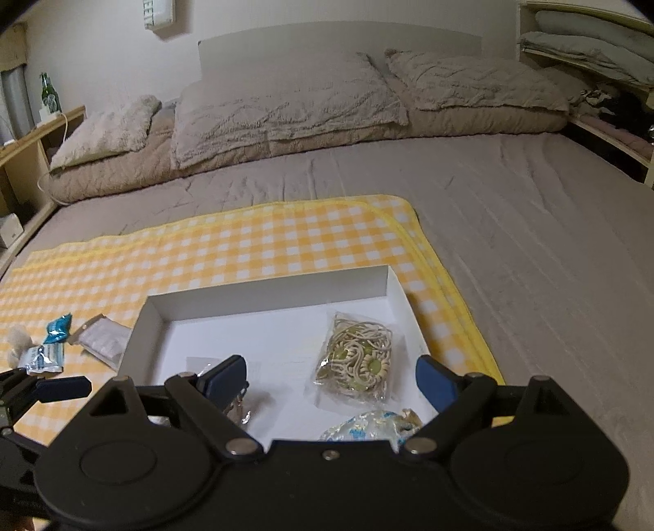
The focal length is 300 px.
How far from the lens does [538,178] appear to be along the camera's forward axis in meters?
0.600

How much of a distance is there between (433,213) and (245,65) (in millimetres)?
915

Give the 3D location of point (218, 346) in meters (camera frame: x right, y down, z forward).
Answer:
(-0.138, 0.074, 0.339)

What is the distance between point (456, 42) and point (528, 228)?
103.2 cm

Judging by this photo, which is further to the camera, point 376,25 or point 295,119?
point 376,25

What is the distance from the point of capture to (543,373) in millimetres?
276

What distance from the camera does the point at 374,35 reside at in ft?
2.873

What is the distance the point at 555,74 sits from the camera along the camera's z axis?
0.833 metres

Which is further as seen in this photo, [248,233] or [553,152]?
[553,152]

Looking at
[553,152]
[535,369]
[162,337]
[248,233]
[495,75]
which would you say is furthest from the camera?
[495,75]

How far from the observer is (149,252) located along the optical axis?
497 millimetres

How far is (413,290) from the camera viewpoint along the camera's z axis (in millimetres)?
391

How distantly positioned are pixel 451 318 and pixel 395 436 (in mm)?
189

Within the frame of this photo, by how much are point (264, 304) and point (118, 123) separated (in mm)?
864

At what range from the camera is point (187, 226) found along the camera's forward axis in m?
0.542

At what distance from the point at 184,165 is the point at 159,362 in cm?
62.8

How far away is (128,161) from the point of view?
0.718 metres

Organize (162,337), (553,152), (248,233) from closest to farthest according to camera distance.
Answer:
(162,337) < (248,233) < (553,152)

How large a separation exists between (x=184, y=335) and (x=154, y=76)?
111.3cm

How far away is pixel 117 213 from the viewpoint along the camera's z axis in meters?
0.645

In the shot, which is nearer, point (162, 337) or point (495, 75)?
point (162, 337)

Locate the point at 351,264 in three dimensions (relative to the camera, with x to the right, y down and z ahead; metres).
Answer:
(0.025, -0.029, 0.441)

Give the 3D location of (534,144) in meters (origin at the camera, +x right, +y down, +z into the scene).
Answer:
(0.656, -0.456, 0.758)
